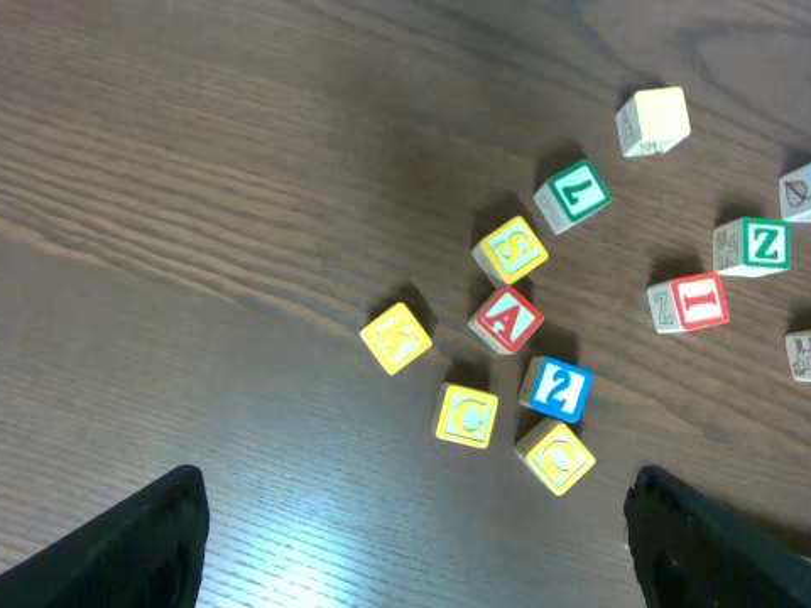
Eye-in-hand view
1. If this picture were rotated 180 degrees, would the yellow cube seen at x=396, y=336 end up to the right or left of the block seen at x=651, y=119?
right
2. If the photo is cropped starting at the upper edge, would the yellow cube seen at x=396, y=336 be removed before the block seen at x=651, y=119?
no
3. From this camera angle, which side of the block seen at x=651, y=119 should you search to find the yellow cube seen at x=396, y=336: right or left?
left
